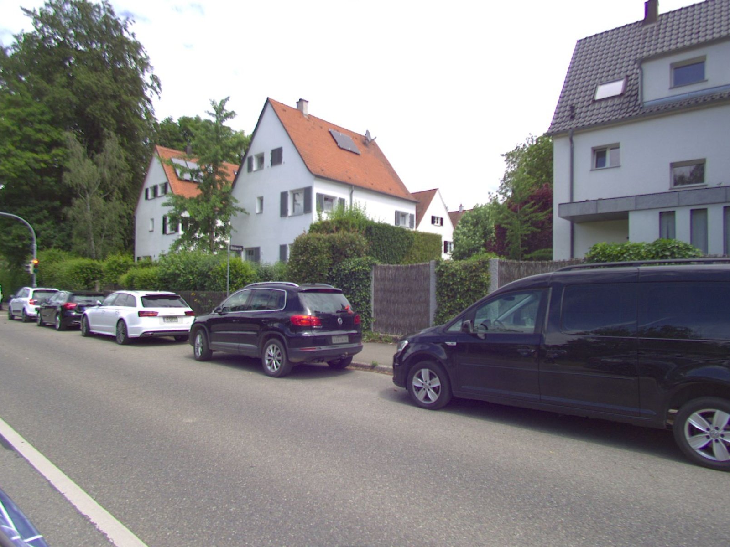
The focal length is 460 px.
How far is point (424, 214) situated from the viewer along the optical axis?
47959 mm

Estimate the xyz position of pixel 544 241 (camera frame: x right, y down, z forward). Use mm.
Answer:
(9329, -1600, 23769)

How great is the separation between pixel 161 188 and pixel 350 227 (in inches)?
1042

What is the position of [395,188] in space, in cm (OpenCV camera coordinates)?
(200, -541, 2972)

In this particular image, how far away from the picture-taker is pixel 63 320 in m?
15.7

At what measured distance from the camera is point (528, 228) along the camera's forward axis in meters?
23.6

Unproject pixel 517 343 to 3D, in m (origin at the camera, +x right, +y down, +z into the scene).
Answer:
(1.75, 0.78, 5.28)

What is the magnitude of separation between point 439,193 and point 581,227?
34.2 m

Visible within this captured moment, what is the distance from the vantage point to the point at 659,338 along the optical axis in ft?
14.2

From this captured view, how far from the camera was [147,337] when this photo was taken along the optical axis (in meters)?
12.0

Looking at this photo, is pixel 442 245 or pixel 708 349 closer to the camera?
pixel 708 349

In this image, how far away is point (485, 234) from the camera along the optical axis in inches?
1349

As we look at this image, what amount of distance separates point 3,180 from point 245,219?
22787 millimetres

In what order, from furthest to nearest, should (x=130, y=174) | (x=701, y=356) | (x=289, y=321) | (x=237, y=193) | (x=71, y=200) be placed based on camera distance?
(x=130, y=174)
(x=71, y=200)
(x=237, y=193)
(x=289, y=321)
(x=701, y=356)

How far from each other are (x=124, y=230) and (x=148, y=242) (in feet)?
14.5

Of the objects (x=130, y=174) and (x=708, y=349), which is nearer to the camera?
(x=708, y=349)

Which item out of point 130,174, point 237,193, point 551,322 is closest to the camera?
point 551,322

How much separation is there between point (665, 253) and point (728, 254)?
2.83 feet

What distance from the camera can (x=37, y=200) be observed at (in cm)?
3735

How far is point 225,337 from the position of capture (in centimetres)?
900

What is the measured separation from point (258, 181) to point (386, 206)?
25.3ft

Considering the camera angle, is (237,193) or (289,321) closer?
(289,321)

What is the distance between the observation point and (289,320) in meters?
7.76
